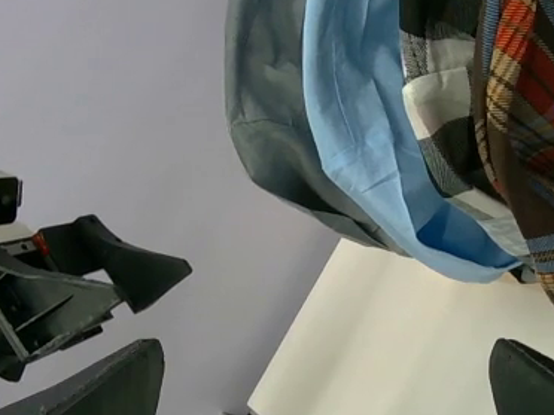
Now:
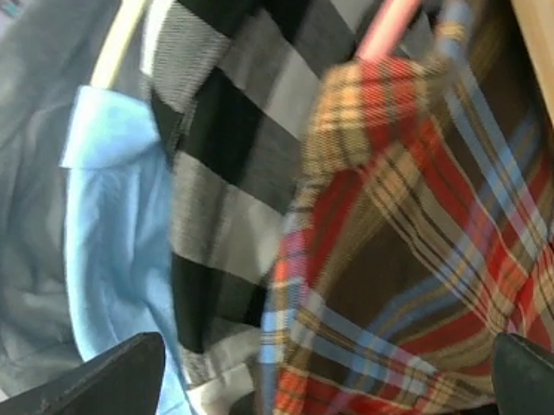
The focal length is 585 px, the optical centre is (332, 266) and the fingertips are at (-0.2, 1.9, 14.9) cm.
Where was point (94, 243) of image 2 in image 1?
out of view
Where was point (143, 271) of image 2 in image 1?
[374, 45]
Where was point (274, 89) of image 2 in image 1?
out of view
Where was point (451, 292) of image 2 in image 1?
out of view
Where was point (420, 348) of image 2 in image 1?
out of view
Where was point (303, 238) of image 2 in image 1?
out of view
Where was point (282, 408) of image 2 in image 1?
[503, 51]
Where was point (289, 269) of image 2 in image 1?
out of view
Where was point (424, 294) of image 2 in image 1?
out of view
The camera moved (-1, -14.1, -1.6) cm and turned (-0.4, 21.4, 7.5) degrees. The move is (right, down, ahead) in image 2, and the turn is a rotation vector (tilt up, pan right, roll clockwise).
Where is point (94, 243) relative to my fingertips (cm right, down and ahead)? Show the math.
Match in image 1: out of view, so can't triangulate
Depth ≈ 33.3 cm
Right of the camera = (x - centre x) * depth / focal length = (94 - 332) * 33.3 / 585 = -13.5 cm
Down from the camera = (y - centre y) * depth / focal length = (243 - 266) * 33.3 / 585 = -1.3 cm
From the fingertips = (right, down, depth) - fingertips = (-13.5, -1.3, 33.3) - (-0.2, 1.9, 14.9) = (-13.3, -3.2, 18.4) cm
Between the fingers? no
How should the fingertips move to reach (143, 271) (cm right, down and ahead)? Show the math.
Match in image 1: (374, 45)
Lens distortion: small
Corrected for the turn = (374, 45) rotated by (0.4, -21.4, -7.5) degrees = (118, 39)
Shift in y = 39 - 271 = -232 px
Pixels from centre = 39 - 266 = -227 px
Depth = (focal length * move down - pixels from centre * move ahead) / shift = (585 * (-14.1) - (-227) * (-1.6)) / (-232) = (-8248.5 - 363.2) / (-232) = -8611.7 / (-232) = 37.1 cm
Right of the camera = (x - centre x) * depth / focal length = (143 - 332) * 37.1 / 585 = -12.0 cm
Down from the camera = (y - centre y) * depth / focal length = (271 - 266) * 37.1 / 585 = 0.3 cm
From the fingertips = (right, down, depth) - fingertips = (-12.0, 0.3, 37.1) - (-0.2, 1.9, 14.9) = (-11.8, -1.6, 22.2) cm
Between the fingers? no
